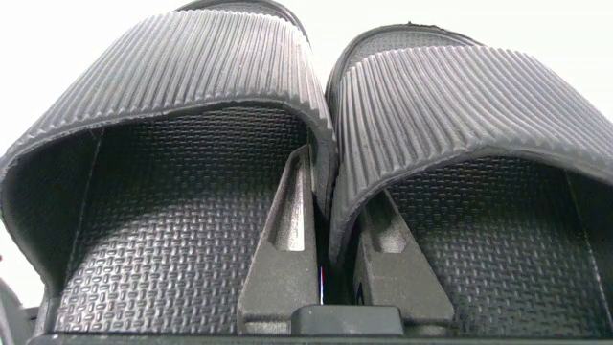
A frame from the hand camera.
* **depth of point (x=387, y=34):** 16.5 centimeters.
